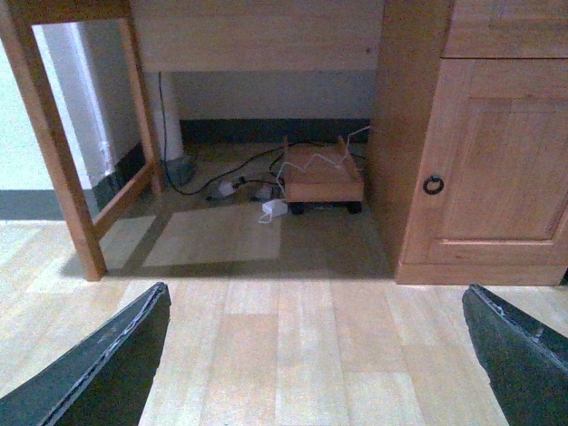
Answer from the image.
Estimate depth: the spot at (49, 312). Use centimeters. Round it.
83 cm

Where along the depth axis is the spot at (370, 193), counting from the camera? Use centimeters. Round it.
115 cm

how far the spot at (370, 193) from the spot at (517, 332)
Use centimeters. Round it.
109 cm

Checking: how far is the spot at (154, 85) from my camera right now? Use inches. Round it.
47 in

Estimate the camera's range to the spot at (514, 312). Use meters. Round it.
0.08 m

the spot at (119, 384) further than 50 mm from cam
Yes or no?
yes

